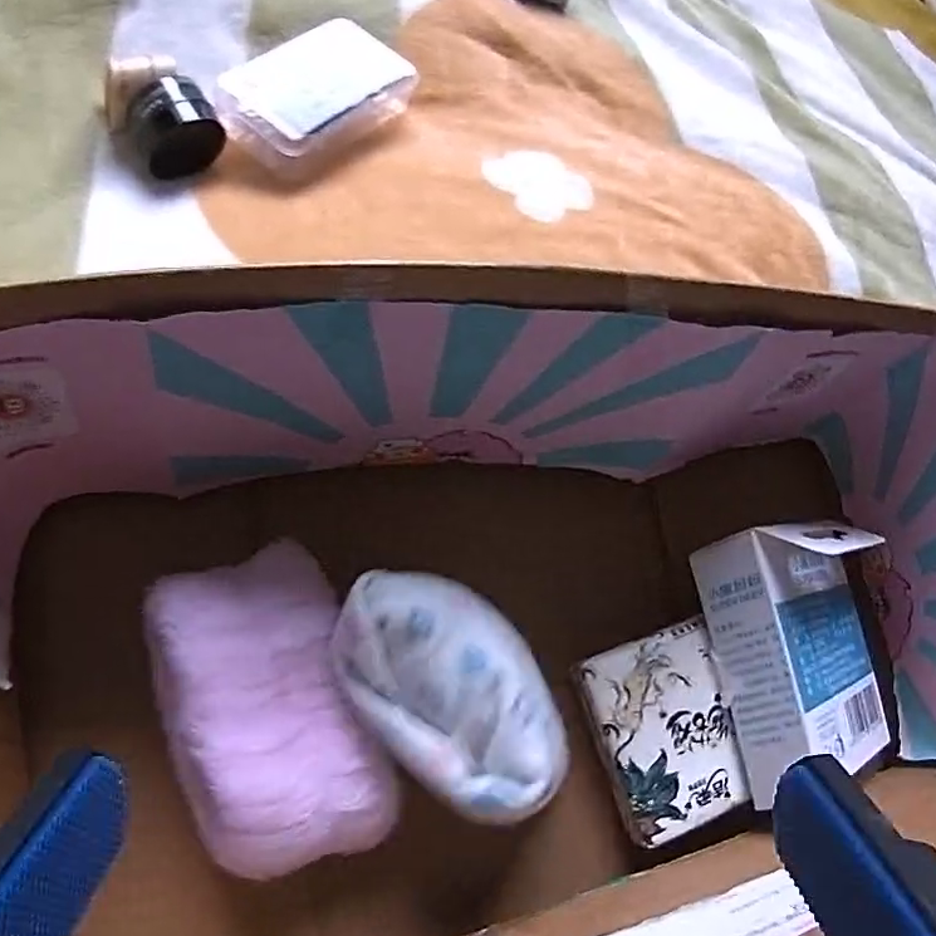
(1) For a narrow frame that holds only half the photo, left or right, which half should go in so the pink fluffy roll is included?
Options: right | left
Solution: left
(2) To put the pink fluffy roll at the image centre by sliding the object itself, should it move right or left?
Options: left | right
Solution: right
